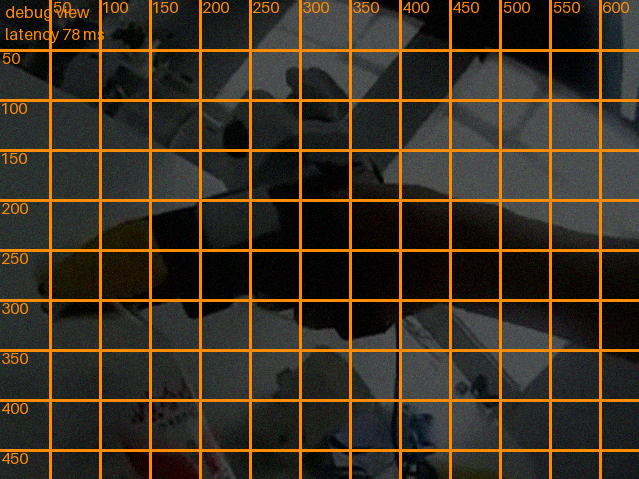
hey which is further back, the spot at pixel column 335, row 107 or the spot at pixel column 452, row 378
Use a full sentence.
In this photo, of the spot at pixel column 335, row 107 and the spot at pixel column 452, row 378, the more distant one is the spot at pixel column 452, row 378.
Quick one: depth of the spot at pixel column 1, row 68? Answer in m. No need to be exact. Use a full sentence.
Looking through the camera, the spot at pixel column 1, row 68 is about 0.6 metres away.
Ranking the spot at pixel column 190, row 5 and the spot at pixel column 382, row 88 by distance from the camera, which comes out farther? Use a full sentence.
Out of the spot at pixel column 190, row 5 and the spot at pixel column 382, row 88, the one further from the camera is the spot at pixel column 190, row 5.
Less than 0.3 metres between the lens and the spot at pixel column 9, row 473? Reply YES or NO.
YES
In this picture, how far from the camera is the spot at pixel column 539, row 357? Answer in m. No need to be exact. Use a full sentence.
From the look of it, the spot at pixel column 539, row 357 is 2.2 metres from the camera.
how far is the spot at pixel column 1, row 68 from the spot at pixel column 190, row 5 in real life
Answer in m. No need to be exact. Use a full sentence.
Between the spot at pixel column 190, row 5 and the spot at pixel column 1, row 68, the distance is 5.8 metres.
